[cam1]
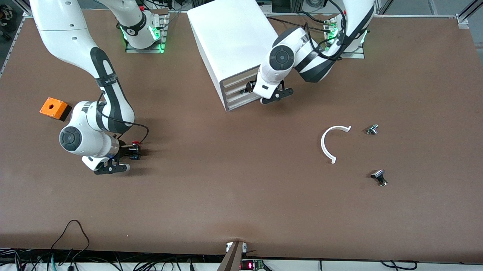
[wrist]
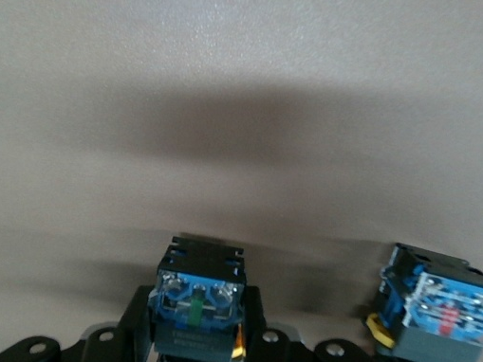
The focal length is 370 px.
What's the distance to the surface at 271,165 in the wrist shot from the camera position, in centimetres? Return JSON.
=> {"result_cm": 16.0}
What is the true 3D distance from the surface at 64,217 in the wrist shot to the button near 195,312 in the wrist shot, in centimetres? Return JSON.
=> {"result_cm": 7.8}
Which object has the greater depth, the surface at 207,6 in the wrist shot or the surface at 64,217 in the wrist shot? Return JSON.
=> {"result": "surface at 64,217 in the wrist shot"}
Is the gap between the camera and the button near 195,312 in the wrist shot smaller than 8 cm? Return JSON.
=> {"result": false}
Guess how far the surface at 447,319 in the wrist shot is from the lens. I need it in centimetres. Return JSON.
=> {"result_cm": 14.6}
